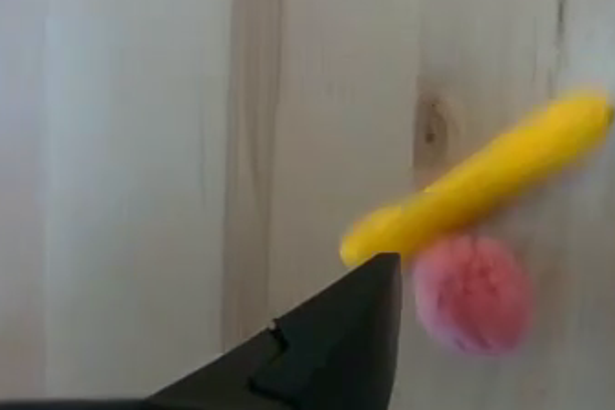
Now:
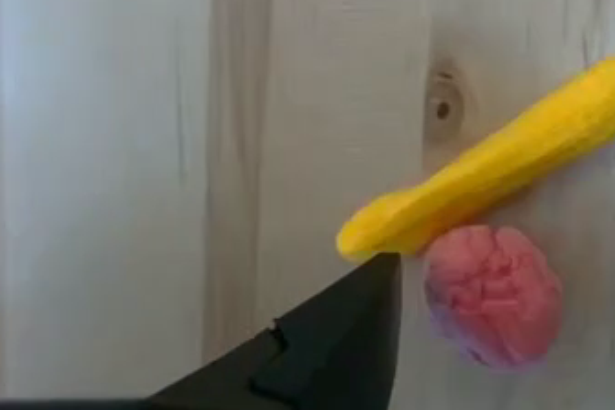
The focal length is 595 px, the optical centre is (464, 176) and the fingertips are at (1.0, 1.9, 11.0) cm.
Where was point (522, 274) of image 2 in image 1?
[498, 275]
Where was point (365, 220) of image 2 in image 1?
[365, 231]
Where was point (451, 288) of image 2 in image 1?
[439, 288]
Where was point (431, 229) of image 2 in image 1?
[420, 238]
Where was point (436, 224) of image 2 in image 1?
[425, 233]
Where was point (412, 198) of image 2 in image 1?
[406, 211]
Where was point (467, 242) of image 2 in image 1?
[451, 249]
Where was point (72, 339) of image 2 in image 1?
[102, 341]
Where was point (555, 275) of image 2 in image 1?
[527, 276]
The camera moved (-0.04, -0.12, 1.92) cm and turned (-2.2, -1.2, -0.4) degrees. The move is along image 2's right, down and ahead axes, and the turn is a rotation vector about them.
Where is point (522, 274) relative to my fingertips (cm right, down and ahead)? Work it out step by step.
Match in image 1: (498, 275)
Lens distortion: small
Corrected for the turn = (498, 275) rotated by (2.2, 1.2, 0.4) degrees = (510, 252)
Shift in y = 252 - 274 = -22 px
Pixels from centre = 252 - 176 = 76 px
Depth = (focal length · move down - pixels from centre · move ahead) / shift = (595 · (-0.12) - 76 · 1.92) / (-22) = (-71.4 - 145.92) / (-22) = -217.32 / (-22) = 9.9 cm
Right of the camera = (x - centre x) · depth / focal length = (522 - 464) · 9.9 / 595 = 1.0 cm
Down from the camera = (y - centre y) · depth / focal length = (274 - 176) · 9.9 / 595 = 1.6 cm
Offset = (right, down, depth) - fingertips = (1.0, 1.6, 9.9) - (1.0, 1.9, 11.0) = (0.0, -0.3, -1.1) cm
Between the fingers? yes
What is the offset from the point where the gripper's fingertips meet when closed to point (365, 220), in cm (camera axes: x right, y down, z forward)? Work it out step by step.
Match in image 1: (365, 231)
Lens distortion: small
Corrected for the turn = (365, 231) rotated by (2.2, 1.2, 0.4) degrees = (378, 207)
Shift in x = 378 - 365 = 13 px
Pixels from centre = 378 - 464 = -86 px
Depth = (focal length · move right - pixels from centre · move ahead) / shift = (595 · (-0.04) - (-86) · 1.92) / 13 = (-23.8 - (-165.12)) / 13 = 141.32 / 13 = 10.9 cm
Right of the camera = (x - centre x) · depth / focal length = (365 - 464) · 10.9 / 595 = -1.8 cm
Down from the camera = (y - centre y) · depth / focal length = (220 - 176) · 10.9 / 595 = 0.8 cm
Offset = (right, down, depth) - fingertips = (-1.8, 0.8, 10.9) - (1.0, 1.9, 11.0) = (-2.8, -1.1, -0.1) cm
Between the fingers? maybe
